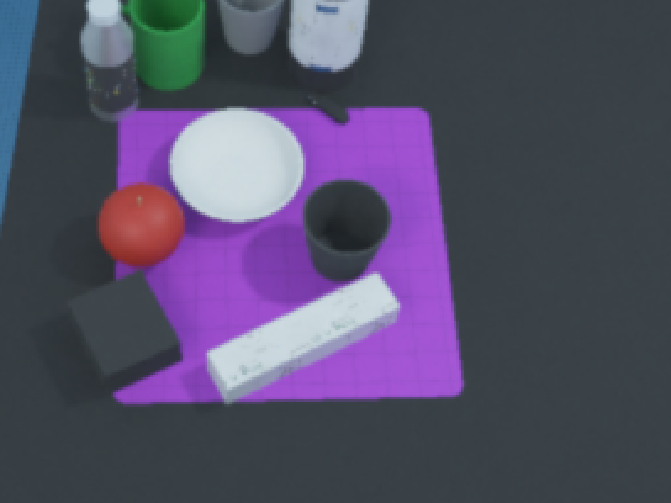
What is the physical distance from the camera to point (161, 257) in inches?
48.58

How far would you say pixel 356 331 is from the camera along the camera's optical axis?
4.028 feet

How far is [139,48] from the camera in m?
1.34

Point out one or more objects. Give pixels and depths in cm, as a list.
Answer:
- bowl [238, 166]: 133.3 cm
- cup [344, 228]: 130.1 cm
- box [302, 336]: 120.8 cm

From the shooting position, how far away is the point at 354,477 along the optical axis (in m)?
1.18

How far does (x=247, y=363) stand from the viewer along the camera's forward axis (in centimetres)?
119.0

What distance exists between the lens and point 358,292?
123.7 cm

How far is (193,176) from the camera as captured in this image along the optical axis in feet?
4.32

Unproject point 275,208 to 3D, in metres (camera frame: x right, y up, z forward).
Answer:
(-0.060, 0.043, 1.278)

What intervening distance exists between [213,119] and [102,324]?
26.4cm

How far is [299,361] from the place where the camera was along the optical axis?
1.21m

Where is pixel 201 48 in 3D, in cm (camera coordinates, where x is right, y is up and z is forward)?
(-14.3, 21.5, 135.8)
